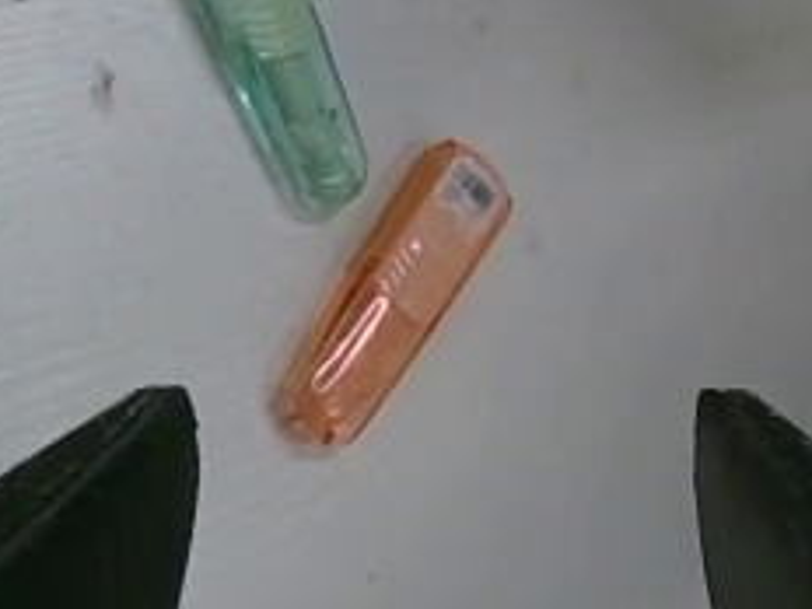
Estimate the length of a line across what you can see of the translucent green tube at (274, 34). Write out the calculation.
Actual size: about 2.6 cm
Edges: (218, 60), (317, 15)
Apparent size = sqrt((317 - 218)^2 + (60 - 15)^2) = 109 px
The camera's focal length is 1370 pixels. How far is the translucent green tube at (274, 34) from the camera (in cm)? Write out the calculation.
Distance from the camera = focal length * actual size / apparent size = 1370 * 2.6 / 109 = 32.7 cm
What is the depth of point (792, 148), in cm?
43.7
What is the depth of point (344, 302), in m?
0.32
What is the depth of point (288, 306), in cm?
31.9
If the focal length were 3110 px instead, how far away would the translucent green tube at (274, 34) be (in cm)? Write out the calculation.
Distance from the camera = focal length * actual size / apparent size = 3110 * 2.6 / 109 = 74.2 cm
